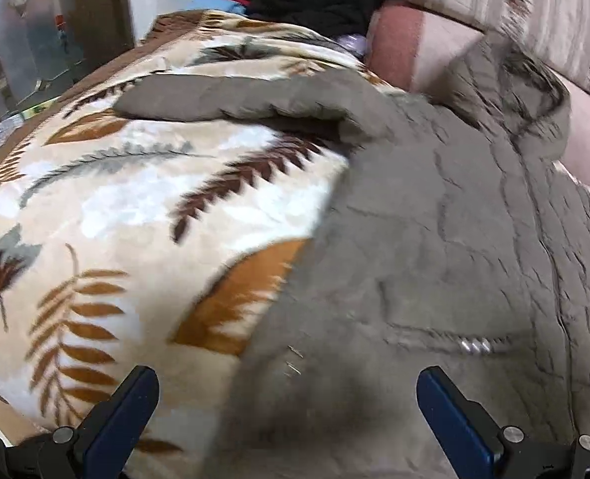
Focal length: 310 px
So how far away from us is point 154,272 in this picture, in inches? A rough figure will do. 9
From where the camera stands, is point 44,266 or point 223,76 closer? point 44,266
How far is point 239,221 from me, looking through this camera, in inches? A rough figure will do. 10
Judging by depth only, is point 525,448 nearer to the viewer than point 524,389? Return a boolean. True
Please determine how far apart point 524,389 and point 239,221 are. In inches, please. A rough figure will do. 11
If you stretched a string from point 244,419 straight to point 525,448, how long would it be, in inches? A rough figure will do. 5
